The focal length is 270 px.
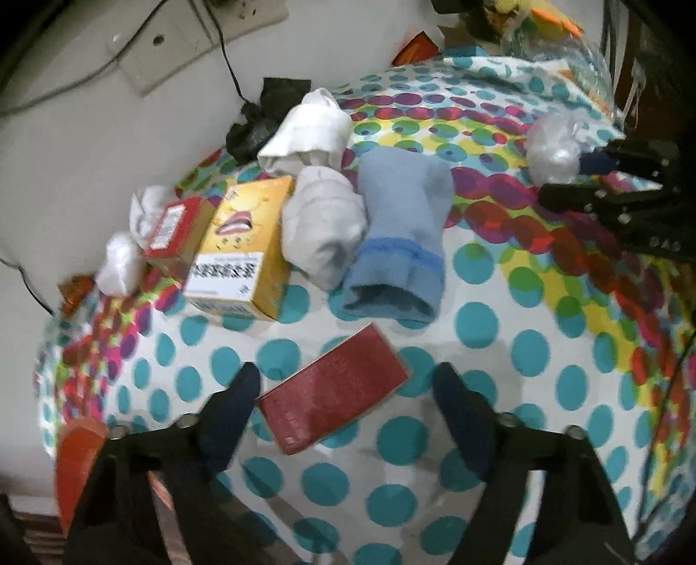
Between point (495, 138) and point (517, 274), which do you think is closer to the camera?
point (517, 274)

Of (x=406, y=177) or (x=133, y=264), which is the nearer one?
(x=406, y=177)

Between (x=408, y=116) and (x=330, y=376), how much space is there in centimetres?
23.7

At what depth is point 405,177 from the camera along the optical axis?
11.6cm

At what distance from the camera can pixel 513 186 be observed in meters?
0.155

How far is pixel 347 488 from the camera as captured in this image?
106 mm

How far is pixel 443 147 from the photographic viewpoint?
0.182 metres

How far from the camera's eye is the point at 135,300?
181 millimetres

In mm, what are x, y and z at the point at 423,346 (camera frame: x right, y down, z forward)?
(38, 25, 128)

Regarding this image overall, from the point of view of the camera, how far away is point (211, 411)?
7.2 cm

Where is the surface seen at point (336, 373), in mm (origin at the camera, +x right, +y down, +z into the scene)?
(-4, 31, 102)

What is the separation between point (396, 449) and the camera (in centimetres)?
11.0

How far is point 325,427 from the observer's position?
3.74 inches

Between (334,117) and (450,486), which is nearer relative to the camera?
(450,486)

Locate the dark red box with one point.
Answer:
(333, 402)

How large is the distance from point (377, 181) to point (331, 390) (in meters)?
0.097

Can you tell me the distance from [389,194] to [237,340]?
116mm

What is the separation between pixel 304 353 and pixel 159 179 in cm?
26.0
